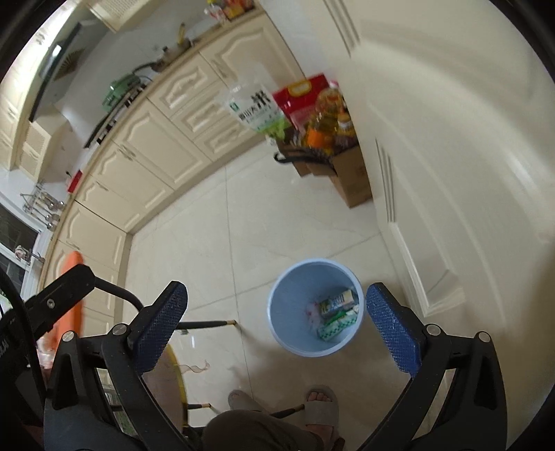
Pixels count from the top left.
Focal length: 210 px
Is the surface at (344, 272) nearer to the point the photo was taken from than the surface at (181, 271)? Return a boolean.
true

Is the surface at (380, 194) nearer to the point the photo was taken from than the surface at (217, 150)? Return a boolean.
true

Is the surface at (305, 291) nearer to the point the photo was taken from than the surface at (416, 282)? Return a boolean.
false

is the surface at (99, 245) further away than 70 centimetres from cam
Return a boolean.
true

